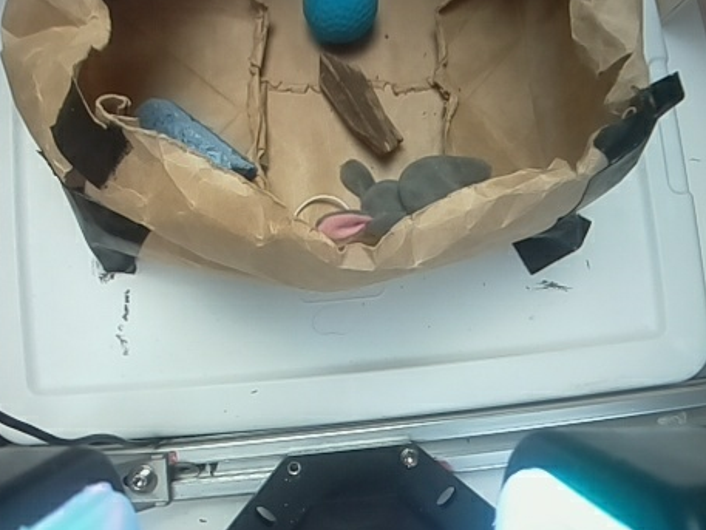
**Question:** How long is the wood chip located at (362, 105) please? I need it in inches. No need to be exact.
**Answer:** 3

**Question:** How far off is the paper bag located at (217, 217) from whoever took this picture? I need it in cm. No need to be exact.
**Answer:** 16

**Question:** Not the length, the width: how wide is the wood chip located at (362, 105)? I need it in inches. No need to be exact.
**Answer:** 1

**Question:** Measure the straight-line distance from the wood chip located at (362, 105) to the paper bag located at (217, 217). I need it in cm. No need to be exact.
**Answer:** 15

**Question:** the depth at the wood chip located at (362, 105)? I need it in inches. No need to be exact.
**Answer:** 11

